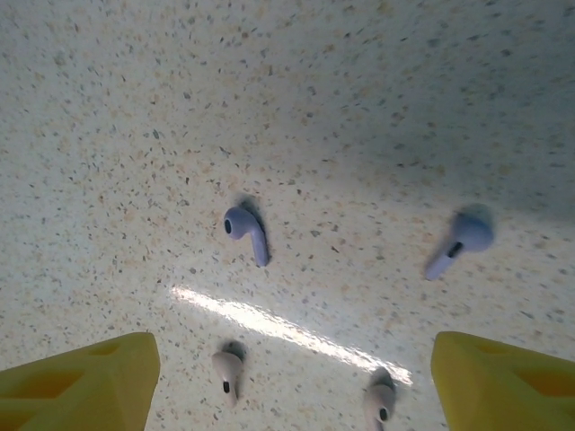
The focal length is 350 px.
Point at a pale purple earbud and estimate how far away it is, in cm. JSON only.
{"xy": [240, 222], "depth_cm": 16.4}
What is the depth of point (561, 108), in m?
0.134
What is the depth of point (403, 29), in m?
0.144
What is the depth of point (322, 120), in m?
0.159
